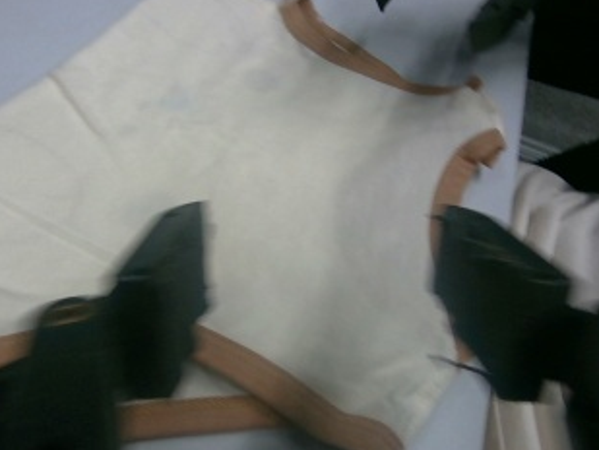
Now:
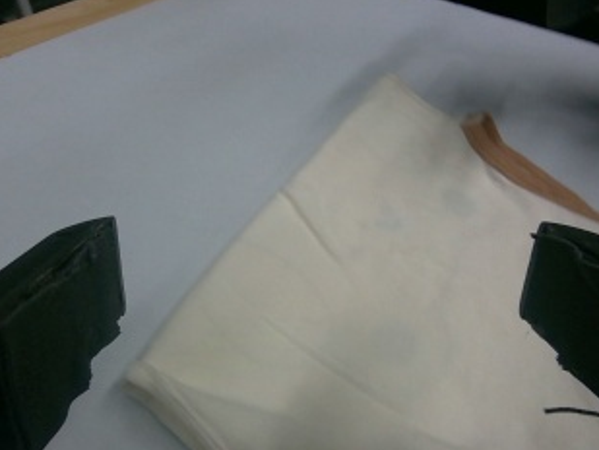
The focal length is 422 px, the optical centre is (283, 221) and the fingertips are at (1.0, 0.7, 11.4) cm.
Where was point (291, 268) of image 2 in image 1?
[42, 147]
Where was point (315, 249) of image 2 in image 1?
[76, 128]
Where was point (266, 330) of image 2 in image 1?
out of view
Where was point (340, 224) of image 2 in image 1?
[113, 103]
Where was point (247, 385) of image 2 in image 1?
out of view
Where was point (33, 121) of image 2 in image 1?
out of view
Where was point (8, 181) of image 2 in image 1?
out of view
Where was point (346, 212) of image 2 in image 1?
[123, 92]
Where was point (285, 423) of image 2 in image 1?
out of view
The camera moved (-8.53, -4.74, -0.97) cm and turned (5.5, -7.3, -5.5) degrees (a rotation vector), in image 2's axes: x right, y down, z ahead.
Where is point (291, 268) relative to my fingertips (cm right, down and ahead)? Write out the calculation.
Same point in image 1: (42, 147)
Lens distortion: small
With the camera's turn undone = (42, 147) rotated by (-5.5, 7.3, 5.5) degrees = (117, 173)
Disparity in x = 117 - 291 = -174 px
Pixels from centre = 117 - 283 = -166 px
Depth = (focal length * move right - pixels from centre * move ahead) / disparity = (422 * (-8.53) - (-166) * (-0.97)) / (-174) = (-3599.66 - 161.02) / (-174) = -3760.68 / (-174) = 21.6 cm
Right of the camera = (x - centre x) * depth / focal length = (291 - 283) * 21.6 / 422 = 0.4 cm
Down from the camera = (y - centre y) * depth / focal length = (268 - 221) * 21.6 / 422 = 2.4 cm
Offset = (right, down, depth) - fingertips = (0.4, 2.4, 21.6) - (1.0, 0.7, 11.4) = (-0.6, 1.7, 10.2) cm
Between the fingers? no
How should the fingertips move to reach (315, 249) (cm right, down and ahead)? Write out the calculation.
Same point in image 1: (76, 128)
Lens distortion: small
With the camera's turn undone = (76, 128) rotated by (-5.5, 7.3, 5.5) degrees = (149, 158)
Disparity in x = 149 - 315 = -166 px
Pixels from centre = 149 - 283 = -134 px
Depth = (focal length * move right - pixels from centre * move ahead) / disparity = (422 * (-8.53) - (-134) * (-0.97)) / (-166) = (-3599.66 - 129.98) / (-166) = -3729.64 / (-166) = 22.5 cm
Right of the camera = (x - centre x) * depth / focal length = (315 - 283) * 22.5 / 422 = 1.7 cm
Down from the camera = (y - centre y) * depth / focal length = (249 - 221) * 22.5 / 422 = 1.5 cm
Offset = (right, down, depth) - fingertips = (1.7, 1.5, 22.5) - (1.0, 0.7, 11.4) = (0.7, 0.8, 11.1) cm
Between the fingers? no
